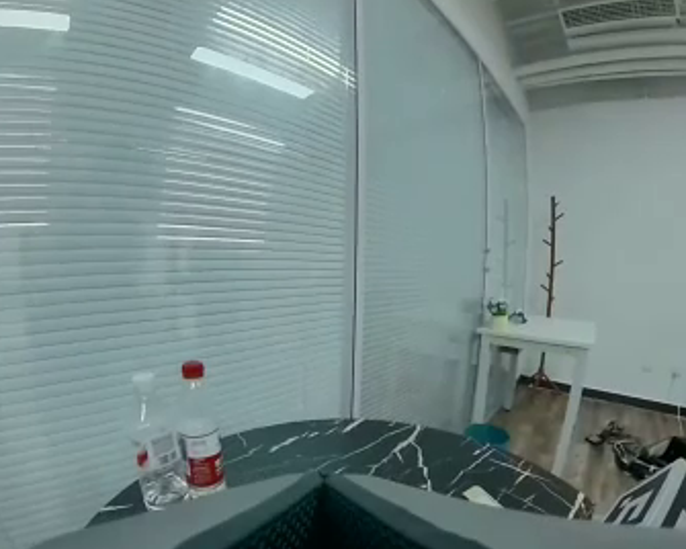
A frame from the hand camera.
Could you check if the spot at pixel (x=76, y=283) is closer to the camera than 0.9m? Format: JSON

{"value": true}

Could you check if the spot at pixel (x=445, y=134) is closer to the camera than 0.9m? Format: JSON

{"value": false}

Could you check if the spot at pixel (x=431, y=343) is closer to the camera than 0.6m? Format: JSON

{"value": false}

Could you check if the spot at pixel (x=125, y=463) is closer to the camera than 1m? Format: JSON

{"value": true}

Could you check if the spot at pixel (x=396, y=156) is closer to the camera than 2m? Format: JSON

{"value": true}

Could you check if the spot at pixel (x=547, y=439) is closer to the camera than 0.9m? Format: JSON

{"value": false}

